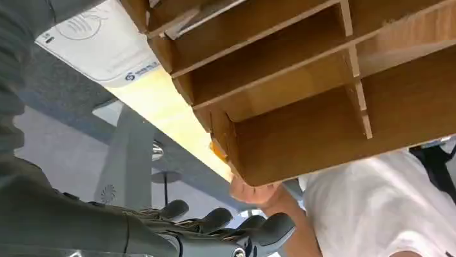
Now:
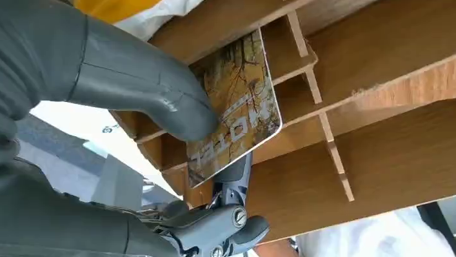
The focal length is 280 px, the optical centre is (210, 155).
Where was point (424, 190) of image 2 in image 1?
[446, 125]
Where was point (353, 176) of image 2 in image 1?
[372, 116]
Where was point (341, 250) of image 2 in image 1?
[348, 211]
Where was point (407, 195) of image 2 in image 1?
[428, 131]
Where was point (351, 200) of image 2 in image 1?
[370, 138]
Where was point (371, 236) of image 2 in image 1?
[379, 198]
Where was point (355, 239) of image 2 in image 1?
[362, 200]
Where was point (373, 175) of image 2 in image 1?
[393, 115]
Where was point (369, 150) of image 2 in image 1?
[390, 91]
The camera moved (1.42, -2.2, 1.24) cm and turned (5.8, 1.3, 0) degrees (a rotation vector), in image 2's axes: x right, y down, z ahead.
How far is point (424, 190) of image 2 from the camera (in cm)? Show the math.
Match in image 1: (446, 125)
Lens distortion: small
Corrected for the turn = (446, 125) rotated by (-5.8, -1.3, 0) degrees = (434, 154)
Disparity in y = 154 - 190 = -36 px
Pixels from centre = 154 - 155 = -1 px
Depth = (focal length * move down - pixels from centre * move ahead) / disparity = (280 * (-2.2) - (-1) * 1.24) / (-36) = (-616 - (-1.24)) / (-36) = -614.76 / (-36) = 17.1 cm
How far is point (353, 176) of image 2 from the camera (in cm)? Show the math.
Match in image 1: (372, 116)
Lens distortion: small
Corrected for the turn = (372, 116) rotated by (-5.8, -1.3, 0) degrees = (362, 145)
Disparity in y = 145 - 176 = -31 px
Pixels from centre = 145 - 155 = -10 px
Depth = (focal length * move down - pixels from centre * move ahead) / disparity = (280 * (-2.2) - (-10) * 1.24) / (-31) = (-616 - (-12.4)) / (-31) = -603.6 / (-31) = 19.5 cm
